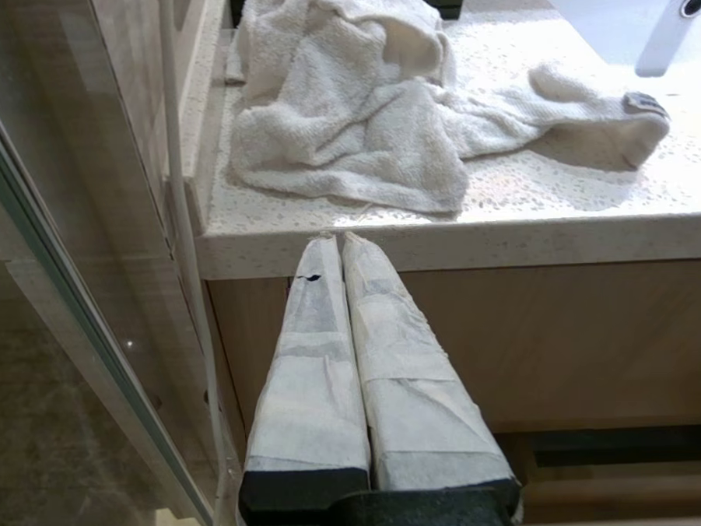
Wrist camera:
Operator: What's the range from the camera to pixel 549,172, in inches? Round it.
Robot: 13
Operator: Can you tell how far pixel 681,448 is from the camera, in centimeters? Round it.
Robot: 70
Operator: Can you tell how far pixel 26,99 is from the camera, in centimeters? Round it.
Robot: 17
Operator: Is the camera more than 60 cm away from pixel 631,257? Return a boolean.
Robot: false
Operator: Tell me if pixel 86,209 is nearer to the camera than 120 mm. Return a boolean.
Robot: false
